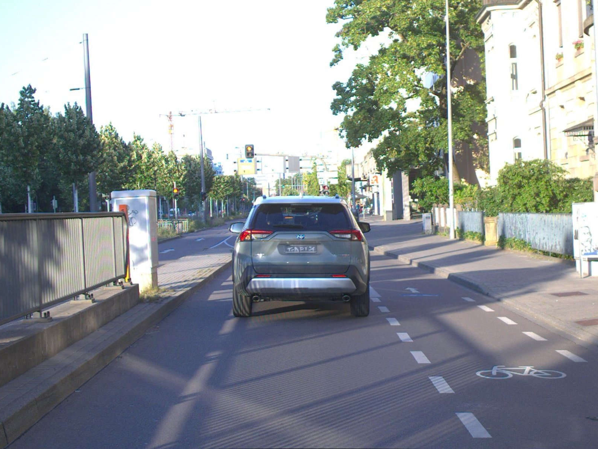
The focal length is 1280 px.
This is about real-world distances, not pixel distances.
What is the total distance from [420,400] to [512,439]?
5.97 feet

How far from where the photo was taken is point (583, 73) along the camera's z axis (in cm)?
4466

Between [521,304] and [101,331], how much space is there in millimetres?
8309

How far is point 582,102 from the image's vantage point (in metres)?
44.9

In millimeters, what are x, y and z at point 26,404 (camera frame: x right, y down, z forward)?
(-1953, 1279, 9191)

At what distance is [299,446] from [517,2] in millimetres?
47450

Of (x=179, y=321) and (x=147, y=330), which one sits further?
(x=179, y=321)

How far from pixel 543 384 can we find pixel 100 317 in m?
4.98

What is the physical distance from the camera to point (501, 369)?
488 inches

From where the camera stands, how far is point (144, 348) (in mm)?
14277

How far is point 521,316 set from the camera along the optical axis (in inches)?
715

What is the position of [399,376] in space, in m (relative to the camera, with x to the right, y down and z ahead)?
(0.94, 1.40, 11.93)

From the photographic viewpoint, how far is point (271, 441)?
857 centimetres

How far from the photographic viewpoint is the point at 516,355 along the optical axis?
13.5m

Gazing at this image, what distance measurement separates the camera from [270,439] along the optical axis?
8.60 metres

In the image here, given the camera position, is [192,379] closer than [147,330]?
Yes

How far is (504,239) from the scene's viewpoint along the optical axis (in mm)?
41112

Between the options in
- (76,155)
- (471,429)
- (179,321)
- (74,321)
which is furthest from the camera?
(76,155)

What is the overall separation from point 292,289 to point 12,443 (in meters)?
8.28

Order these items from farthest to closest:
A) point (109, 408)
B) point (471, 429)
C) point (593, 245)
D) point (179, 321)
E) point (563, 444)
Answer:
point (593, 245)
point (179, 321)
point (109, 408)
point (471, 429)
point (563, 444)

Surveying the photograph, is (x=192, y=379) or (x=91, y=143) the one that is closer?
(x=192, y=379)

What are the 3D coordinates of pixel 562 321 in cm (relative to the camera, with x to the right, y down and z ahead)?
(345, 126, 1673)

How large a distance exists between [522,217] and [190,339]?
21.9 m
